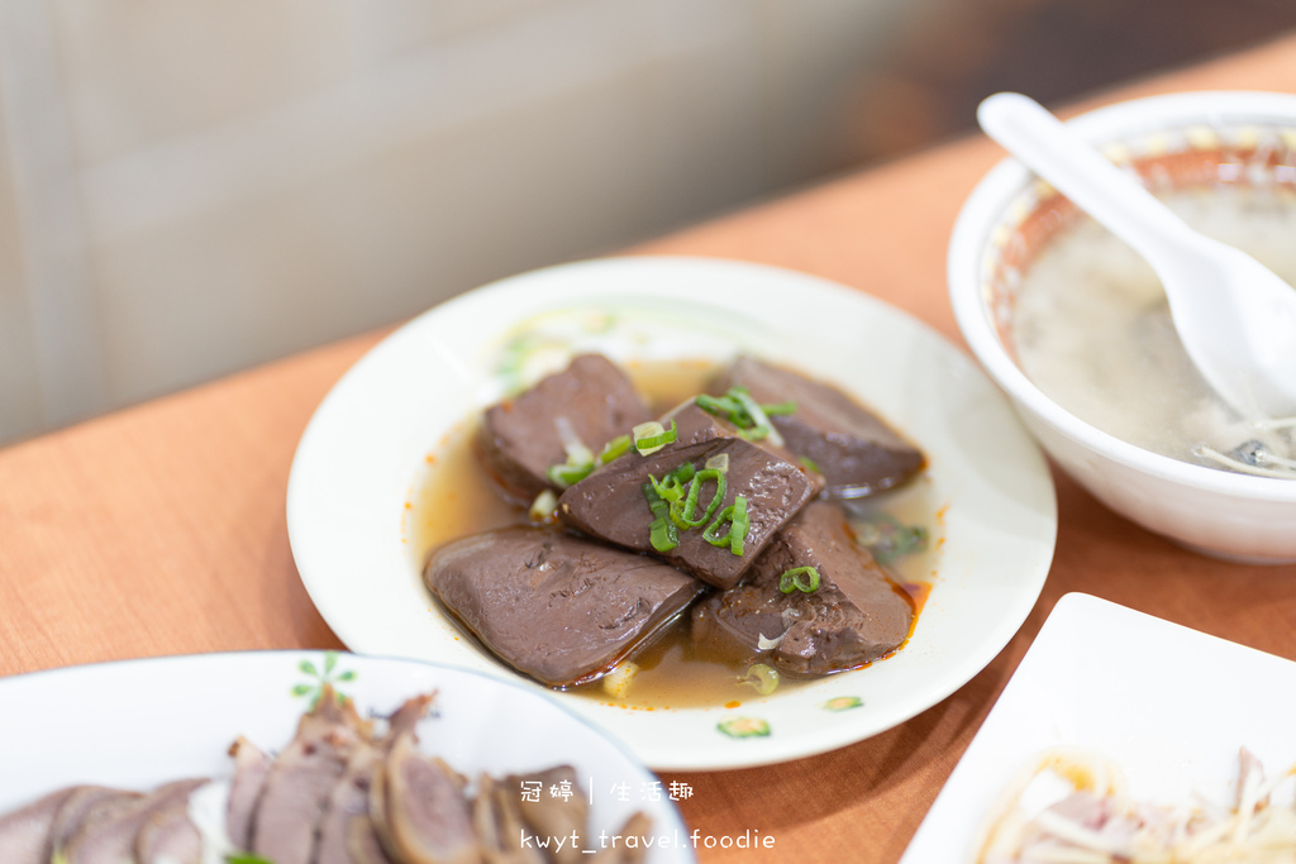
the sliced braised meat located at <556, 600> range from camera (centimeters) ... 38
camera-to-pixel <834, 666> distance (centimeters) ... 37
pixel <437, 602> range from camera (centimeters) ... 38
